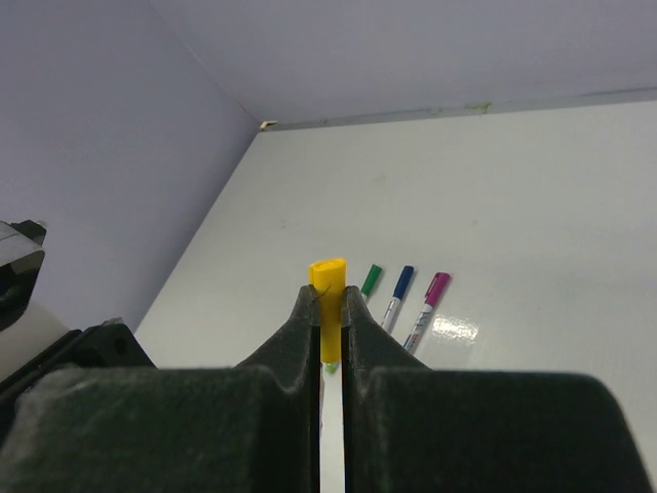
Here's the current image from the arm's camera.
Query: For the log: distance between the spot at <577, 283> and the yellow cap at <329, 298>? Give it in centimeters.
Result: around 33.4 cm
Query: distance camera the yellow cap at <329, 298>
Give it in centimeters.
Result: around 13.0 cm
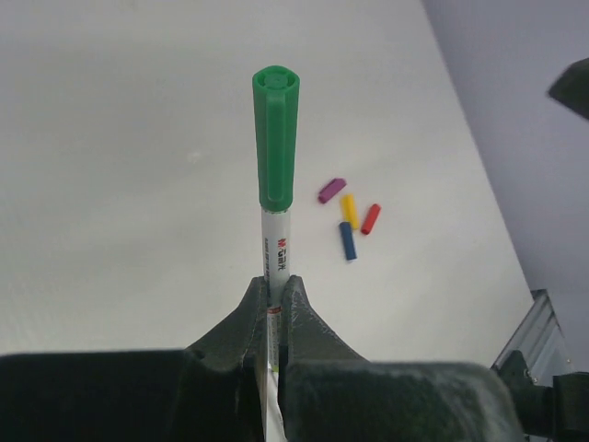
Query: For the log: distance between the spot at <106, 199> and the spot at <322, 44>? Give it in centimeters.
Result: around 33.4 cm
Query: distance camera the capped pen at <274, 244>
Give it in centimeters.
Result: around 12.5 cm
